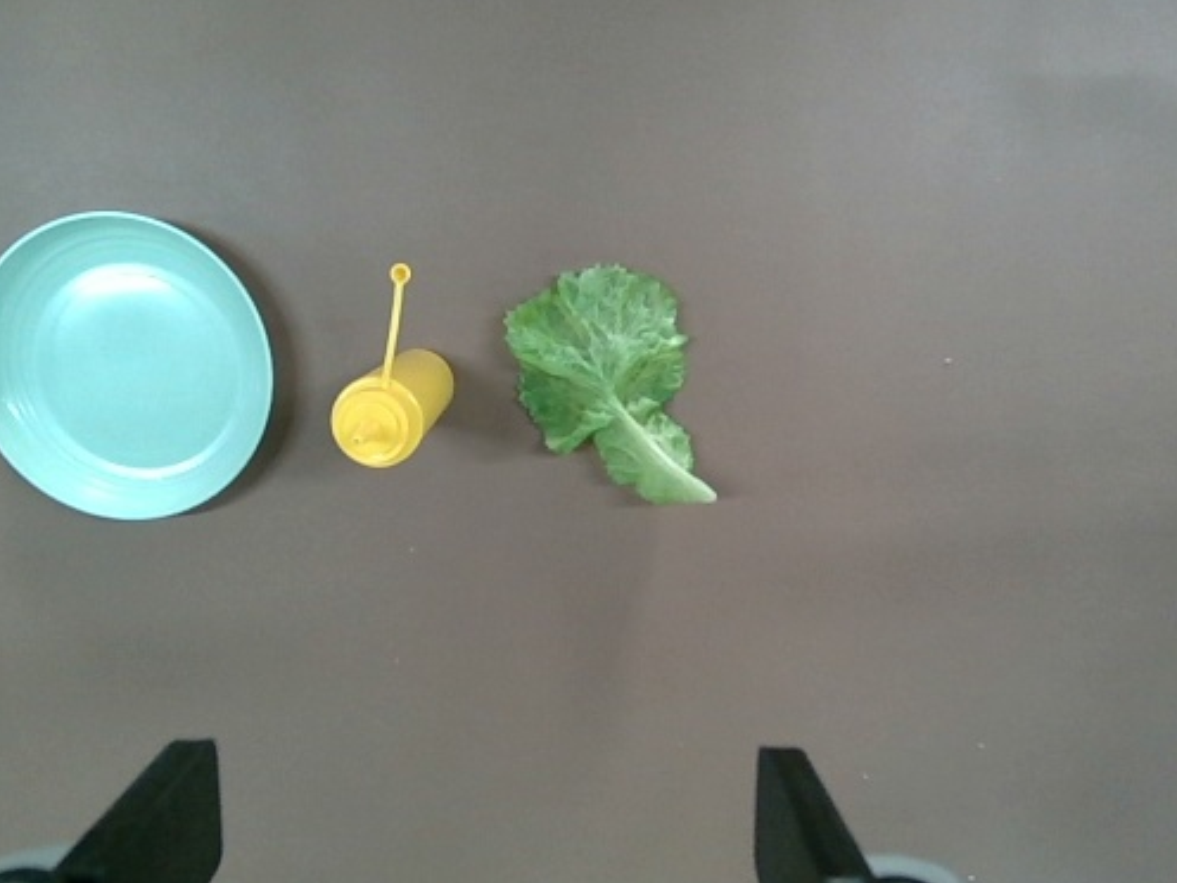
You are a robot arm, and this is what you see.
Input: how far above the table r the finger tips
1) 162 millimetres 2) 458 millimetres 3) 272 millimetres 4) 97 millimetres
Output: 2)
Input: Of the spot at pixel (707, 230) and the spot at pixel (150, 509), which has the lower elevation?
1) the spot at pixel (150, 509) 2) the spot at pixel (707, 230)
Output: 2)
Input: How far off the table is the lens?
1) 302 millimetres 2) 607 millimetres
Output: 2)
